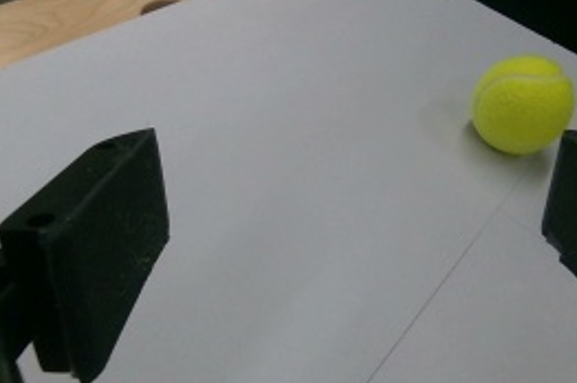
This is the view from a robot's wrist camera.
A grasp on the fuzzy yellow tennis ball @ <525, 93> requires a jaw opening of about 2.5 inches.
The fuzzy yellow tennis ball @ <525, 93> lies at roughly 12.0 inches from the camera.
